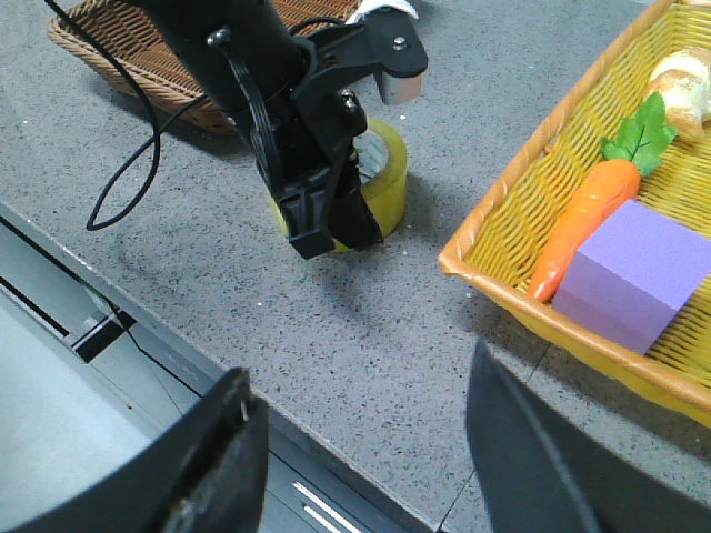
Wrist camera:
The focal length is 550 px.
When listing objects in order starting from the image's right edge, does the croissant at pixel (680, 78) come before or after the gripper? Before.
Sharing only one half of the picture, left or right, which half would mostly leave out the croissant at pixel (680, 78)? Left.
In a list sorted by decreasing x-coordinate, would an object exactly at the image centre come after or before the purple block at pixel (638, 269)? After.
